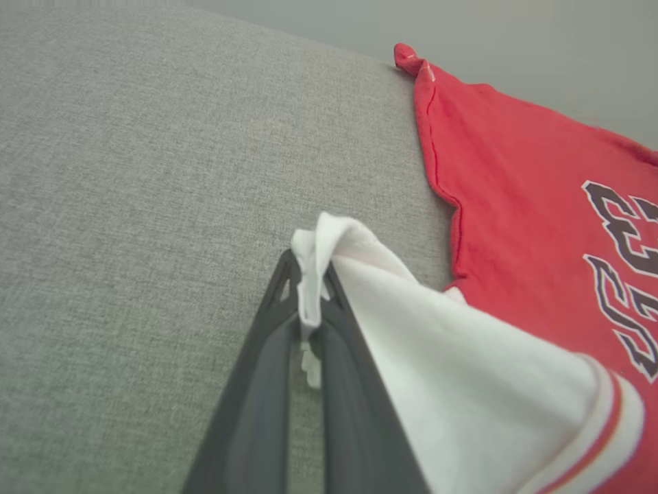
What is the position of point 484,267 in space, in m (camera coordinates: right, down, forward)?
(0.074, 0.010, 0.170)

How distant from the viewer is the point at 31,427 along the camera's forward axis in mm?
90

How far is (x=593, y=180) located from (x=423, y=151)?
0.490ft

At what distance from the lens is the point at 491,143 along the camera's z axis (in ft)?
0.805

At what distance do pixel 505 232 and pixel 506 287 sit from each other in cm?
3.8

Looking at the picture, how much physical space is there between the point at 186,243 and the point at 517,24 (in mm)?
605

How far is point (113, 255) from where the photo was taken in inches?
4.87

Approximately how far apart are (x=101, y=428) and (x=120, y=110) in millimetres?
158

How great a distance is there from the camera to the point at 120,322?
112 mm

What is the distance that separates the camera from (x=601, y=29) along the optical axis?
1.662 ft

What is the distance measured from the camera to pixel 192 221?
5.63 inches

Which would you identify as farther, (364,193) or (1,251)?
(364,193)

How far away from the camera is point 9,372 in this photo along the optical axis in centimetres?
9.4

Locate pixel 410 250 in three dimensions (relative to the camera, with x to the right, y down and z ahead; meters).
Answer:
(0.040, 0.002, 0.172)

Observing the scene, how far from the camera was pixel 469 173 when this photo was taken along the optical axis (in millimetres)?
217

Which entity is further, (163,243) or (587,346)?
(587,346)

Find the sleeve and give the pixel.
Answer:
[456, 356]
